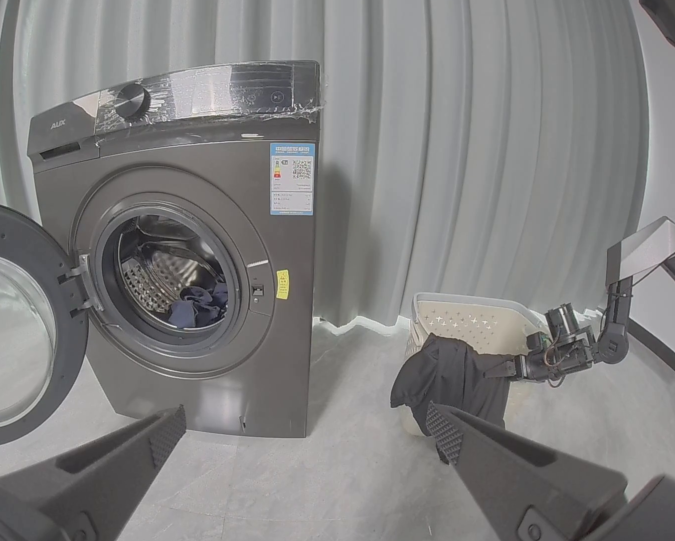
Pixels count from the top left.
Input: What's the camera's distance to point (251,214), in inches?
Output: 15.6 inches
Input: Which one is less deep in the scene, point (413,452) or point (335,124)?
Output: Point (413,452)
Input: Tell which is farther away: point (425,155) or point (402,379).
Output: Point (425,155)
